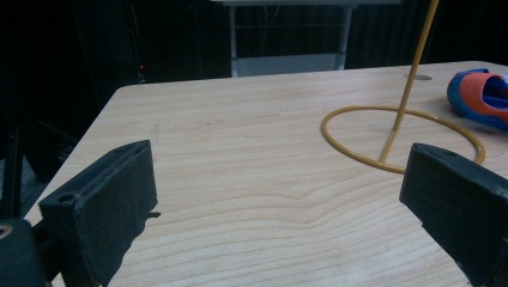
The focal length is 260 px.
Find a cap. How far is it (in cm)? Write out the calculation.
Location: (482, 96)
Edges: (473, 120), (490, 73)
Span in the image = √((490 - 473)² + (120 - 73)²) = 50 px
Actual span ≈ 5.6 cm
Distance = focal length · actual span / span in the image = 260 · 5.6 / 50 = 29.1 cm
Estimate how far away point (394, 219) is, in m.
0.18
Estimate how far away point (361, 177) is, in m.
0.23
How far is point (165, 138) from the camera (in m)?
0.30
